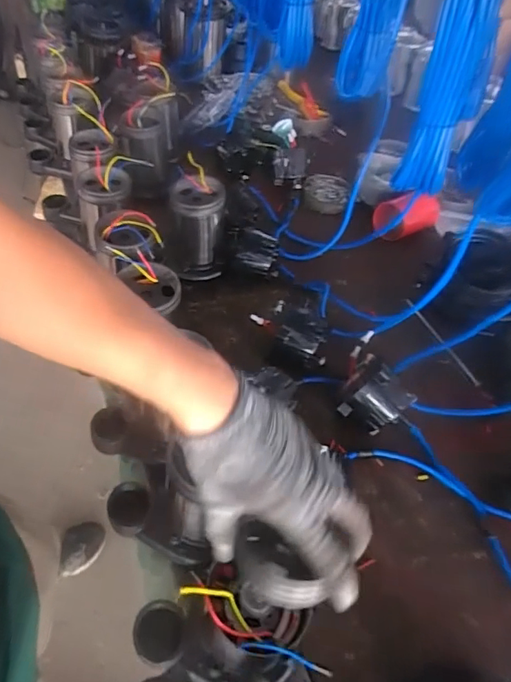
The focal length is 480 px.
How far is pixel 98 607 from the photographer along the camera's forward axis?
4.047 feet

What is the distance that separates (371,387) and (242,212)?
15.95 inches

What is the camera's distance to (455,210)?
1008 mm

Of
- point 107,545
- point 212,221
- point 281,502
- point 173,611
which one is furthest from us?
point 107,545

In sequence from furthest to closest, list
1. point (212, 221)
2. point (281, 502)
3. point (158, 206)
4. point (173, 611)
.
point (158, 206) > point (212, 221) > point (173, 611) > point (281, 502)

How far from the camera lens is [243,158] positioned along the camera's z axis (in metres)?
1.035

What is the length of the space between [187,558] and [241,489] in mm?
252

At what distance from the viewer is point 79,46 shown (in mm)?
1115

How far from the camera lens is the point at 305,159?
1.021 meters

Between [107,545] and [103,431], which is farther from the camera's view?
[107,545]

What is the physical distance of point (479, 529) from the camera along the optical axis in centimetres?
66.2

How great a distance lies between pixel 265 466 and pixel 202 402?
6.1cm

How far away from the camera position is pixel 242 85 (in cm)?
126.4

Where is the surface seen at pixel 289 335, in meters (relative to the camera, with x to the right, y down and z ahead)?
(0.041, -0.009, 0.711)

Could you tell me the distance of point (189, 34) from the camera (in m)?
1.298

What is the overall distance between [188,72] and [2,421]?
1.154 metres

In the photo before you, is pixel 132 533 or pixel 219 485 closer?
pixel 219 485

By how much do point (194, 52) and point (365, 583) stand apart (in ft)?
4.321

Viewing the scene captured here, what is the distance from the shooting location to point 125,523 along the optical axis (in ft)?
1.783

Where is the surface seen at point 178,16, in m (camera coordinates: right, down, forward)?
(-0.224, -0.897, 1.283)

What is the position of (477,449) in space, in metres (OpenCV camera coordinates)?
(0.302, 0.151, 0.748)

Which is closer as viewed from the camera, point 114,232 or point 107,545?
point 114,232

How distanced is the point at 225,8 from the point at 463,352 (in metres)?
1.069
